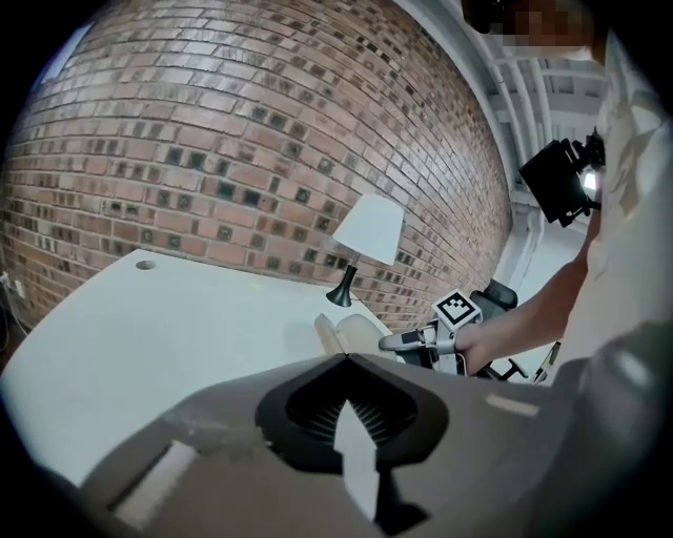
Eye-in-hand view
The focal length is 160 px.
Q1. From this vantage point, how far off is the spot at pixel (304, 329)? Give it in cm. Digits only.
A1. 34.8

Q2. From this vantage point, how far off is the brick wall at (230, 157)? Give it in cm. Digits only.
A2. 33.1

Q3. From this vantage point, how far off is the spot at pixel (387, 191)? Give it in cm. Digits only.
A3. 59.1

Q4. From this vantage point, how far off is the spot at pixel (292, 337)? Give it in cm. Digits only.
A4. 30.8

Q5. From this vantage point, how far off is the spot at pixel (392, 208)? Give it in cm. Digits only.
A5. 41.2

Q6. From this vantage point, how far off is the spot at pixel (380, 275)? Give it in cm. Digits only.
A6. 75.2

